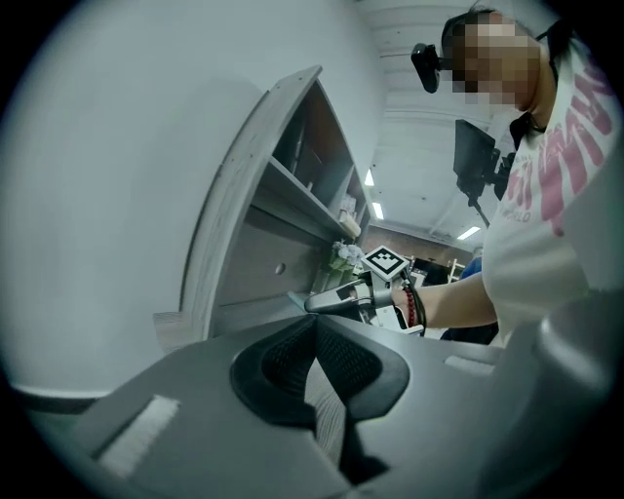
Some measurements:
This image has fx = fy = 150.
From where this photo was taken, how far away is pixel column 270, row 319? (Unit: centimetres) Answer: 38.1
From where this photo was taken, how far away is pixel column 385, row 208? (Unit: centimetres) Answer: 431.1
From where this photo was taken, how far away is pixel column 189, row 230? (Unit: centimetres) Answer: 23.6
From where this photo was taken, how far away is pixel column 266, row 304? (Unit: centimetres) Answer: 45.5
